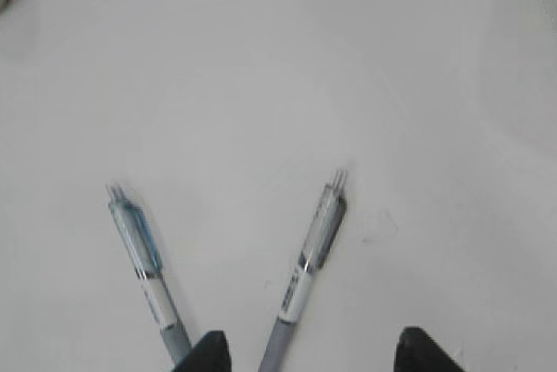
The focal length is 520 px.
Prompt: Which way must you shift to be aligned with the pen located at (330, 209): left or right?
Response: right

Prompt: How far does the hand need to go straight ahead to be even with the pen located at (330, 209)? Give it in mm.
Response: 168

